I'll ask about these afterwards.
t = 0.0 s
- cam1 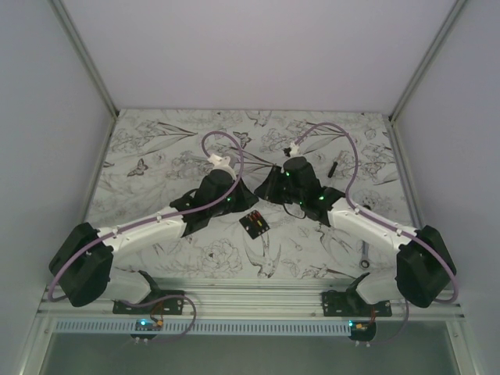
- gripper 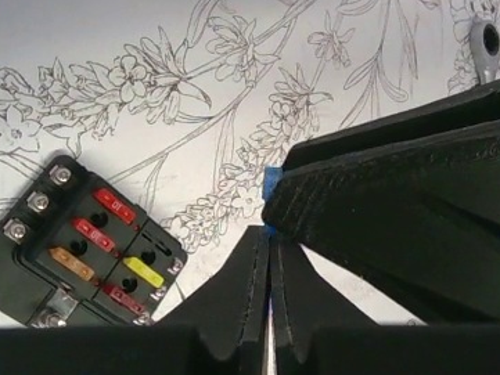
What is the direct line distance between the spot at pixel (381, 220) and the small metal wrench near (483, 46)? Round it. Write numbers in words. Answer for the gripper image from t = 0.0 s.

forty centimetres

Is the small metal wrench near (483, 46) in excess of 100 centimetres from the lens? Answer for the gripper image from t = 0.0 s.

no

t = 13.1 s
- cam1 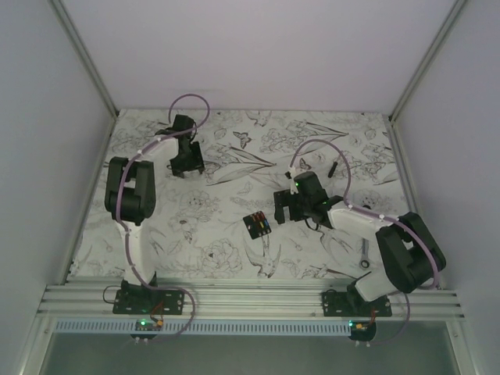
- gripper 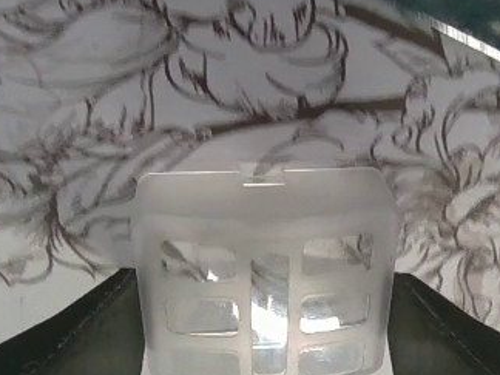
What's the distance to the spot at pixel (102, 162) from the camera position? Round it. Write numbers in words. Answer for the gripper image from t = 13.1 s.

fourteen centimetres

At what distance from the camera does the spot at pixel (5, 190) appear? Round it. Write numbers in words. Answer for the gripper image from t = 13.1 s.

fourteen centimetres

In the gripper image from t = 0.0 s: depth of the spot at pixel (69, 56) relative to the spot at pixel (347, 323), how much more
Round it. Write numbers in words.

eighteen centimetres

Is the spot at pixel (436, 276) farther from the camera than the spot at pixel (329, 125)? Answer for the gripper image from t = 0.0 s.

no

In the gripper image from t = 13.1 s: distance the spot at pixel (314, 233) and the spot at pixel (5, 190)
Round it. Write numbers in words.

seven centimetres

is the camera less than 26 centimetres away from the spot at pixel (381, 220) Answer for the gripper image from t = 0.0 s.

yes

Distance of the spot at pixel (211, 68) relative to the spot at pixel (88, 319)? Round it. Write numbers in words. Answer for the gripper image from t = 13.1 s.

six centimetres

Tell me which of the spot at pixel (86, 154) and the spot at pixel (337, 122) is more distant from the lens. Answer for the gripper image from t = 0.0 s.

the spot at pixel (337, 122)

